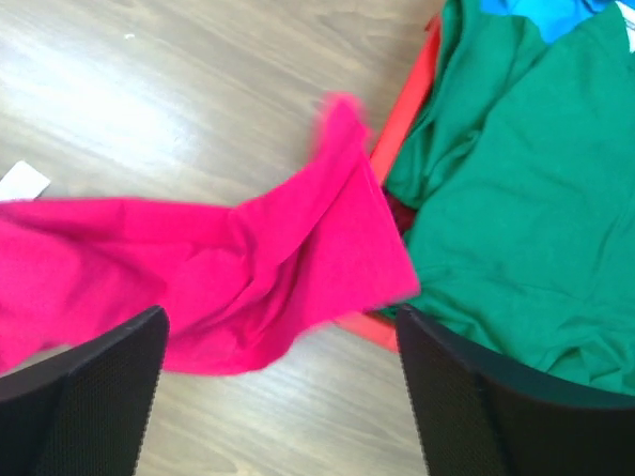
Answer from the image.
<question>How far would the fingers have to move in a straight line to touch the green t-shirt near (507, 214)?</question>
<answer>18.9 centimetres</answer>
